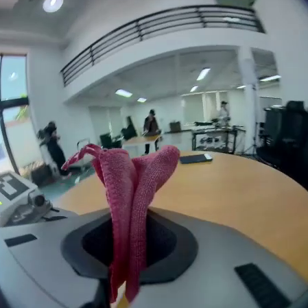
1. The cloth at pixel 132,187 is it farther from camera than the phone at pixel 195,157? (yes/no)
no
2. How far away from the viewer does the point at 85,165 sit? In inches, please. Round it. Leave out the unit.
108
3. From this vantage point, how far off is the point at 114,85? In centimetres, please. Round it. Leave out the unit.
295
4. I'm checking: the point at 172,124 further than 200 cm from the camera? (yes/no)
yes
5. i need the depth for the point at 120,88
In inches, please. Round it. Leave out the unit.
128
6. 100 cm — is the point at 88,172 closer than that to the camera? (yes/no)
no
